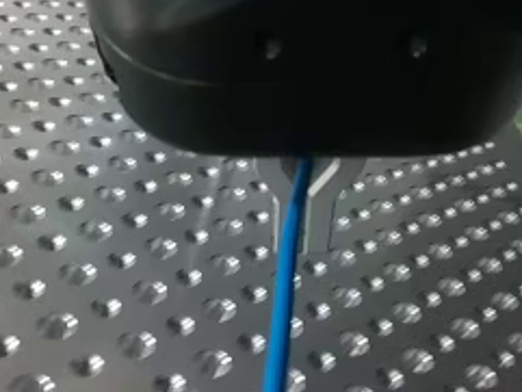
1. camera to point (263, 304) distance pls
191 mm
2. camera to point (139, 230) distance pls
203 mm
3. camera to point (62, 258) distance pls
182 mm
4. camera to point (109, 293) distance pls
177 mm
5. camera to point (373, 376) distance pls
181 mm
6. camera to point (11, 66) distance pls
262 mm
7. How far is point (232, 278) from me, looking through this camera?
197 mm
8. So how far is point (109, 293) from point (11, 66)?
129 mm
